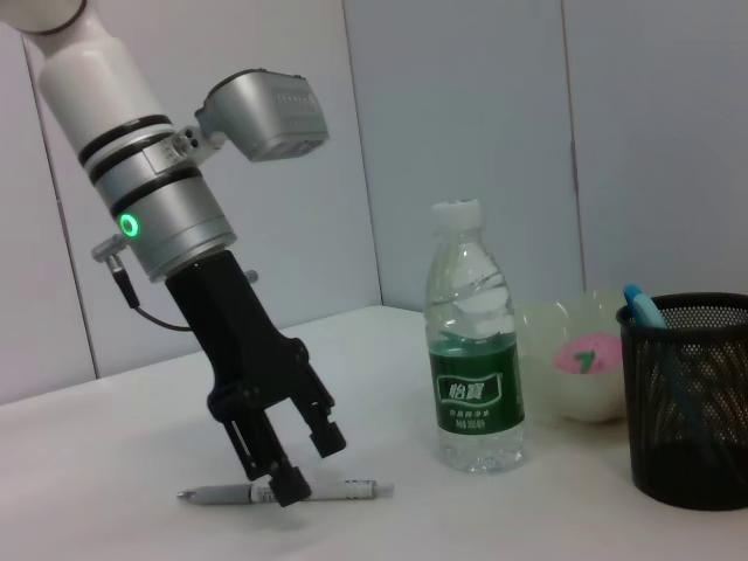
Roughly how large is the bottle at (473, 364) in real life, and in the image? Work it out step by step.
Real size ~ 17.7 cm
Edge pixels: (456, 202), (485, 472)
Size in the image = sqrt((485 - 456)**2 + (472 - 202)**2) = 272 px
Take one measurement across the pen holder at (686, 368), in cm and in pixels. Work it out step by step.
Real size ~ 12.6 cm
Edge pixels: (682, 295), (682, 506)
Size in the image = 506 - 295 = 211 px
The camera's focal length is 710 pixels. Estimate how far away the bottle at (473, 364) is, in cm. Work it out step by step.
Depth = focal length * real size / size in the image = 710 * 17.7 / 272 = 46.2 cm
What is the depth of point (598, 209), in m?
0.671
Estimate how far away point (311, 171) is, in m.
0.968
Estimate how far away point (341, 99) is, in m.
0.980
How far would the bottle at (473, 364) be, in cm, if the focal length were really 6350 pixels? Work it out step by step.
Depth = focal length * real size / size in the image = 6350 * 17.7 / 272 = 413.2 cm
